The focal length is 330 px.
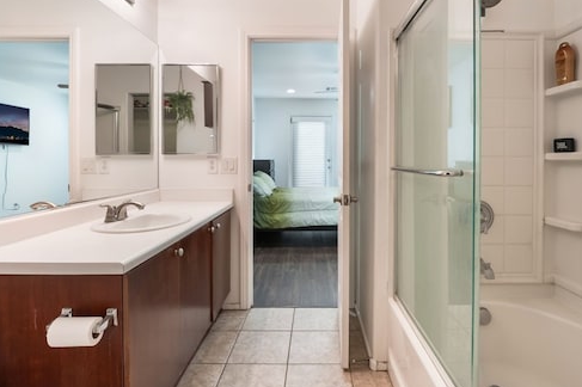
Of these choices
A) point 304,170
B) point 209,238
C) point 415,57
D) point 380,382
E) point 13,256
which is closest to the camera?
point 13,256

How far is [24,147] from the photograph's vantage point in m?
1.39

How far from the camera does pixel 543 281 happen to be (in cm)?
167

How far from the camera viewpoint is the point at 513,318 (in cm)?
156

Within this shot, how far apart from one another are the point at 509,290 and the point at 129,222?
205 cm

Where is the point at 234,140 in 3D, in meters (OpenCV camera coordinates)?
(-0.40, -0.40, 2.42)

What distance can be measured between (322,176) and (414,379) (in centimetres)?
565

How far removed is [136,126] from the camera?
2233mm

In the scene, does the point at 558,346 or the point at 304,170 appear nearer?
the point at 558,346

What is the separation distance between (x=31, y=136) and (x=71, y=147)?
0.20 meters

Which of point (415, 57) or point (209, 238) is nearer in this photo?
point (415, 57)

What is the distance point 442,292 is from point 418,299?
0.85ft

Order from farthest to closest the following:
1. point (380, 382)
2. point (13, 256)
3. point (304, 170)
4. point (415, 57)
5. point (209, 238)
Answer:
1. point (304, 170)
2. point (209, 238)
3. point (380, 382)
4. point (415, 57)
5. point (13, 256)

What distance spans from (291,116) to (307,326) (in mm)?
5181

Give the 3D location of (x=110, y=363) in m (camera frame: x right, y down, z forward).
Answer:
(-0.56, 0.53, 1.13)

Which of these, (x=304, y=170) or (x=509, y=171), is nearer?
(x=509, y=171)

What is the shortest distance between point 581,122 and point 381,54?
104cm

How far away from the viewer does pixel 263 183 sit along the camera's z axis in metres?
4.42

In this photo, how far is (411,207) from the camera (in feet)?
4.96

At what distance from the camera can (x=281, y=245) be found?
4236 millimetres

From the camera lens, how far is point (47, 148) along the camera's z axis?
4.94ft

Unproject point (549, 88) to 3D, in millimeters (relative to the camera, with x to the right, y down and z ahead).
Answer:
(1362, -550, 1555)

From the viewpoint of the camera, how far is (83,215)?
1733mm
